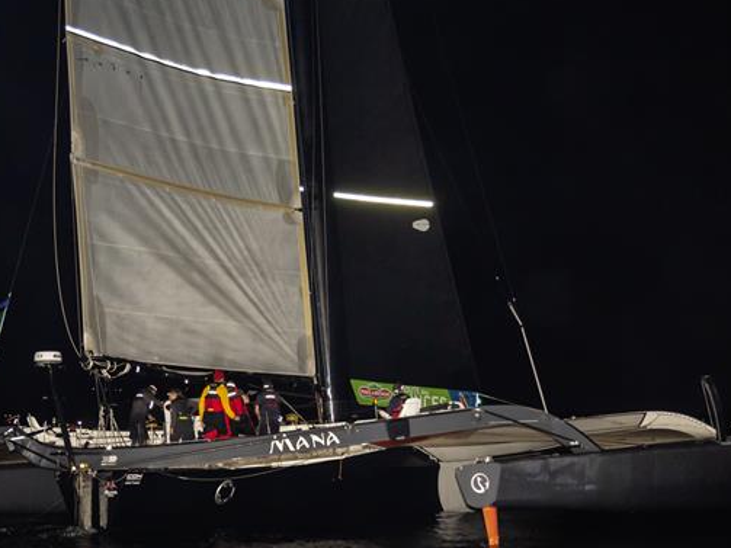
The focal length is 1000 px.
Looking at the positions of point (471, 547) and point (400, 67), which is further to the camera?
point (400, 67)

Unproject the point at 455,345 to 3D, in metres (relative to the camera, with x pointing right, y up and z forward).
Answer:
(1.51, -1.20, 16.88)

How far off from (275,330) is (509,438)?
4.29 meters

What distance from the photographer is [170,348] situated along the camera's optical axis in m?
16.3

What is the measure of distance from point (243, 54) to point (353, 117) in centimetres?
232

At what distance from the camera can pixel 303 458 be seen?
15300 mm

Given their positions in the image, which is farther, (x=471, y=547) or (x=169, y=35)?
(x=169, y=35)

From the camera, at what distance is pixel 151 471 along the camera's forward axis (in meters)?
15.9

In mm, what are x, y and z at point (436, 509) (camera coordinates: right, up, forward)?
(1427, -4738, 20205)

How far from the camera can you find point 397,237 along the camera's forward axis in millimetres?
17494

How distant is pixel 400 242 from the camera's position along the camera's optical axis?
17.5 metres

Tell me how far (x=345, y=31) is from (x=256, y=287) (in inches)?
217

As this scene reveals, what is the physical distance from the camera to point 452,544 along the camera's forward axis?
47.4 feet

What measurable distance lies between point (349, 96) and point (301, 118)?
1.04 m

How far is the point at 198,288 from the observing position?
654 inches

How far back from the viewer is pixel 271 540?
50.9 feet

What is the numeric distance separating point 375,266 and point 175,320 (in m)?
3.57

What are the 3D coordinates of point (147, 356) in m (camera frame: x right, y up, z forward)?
(-3.55, -1.35, 16.08)

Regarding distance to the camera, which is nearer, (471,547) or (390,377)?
(471,547)

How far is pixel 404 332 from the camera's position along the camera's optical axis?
16.9 meters

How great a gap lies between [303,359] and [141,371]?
273 cm
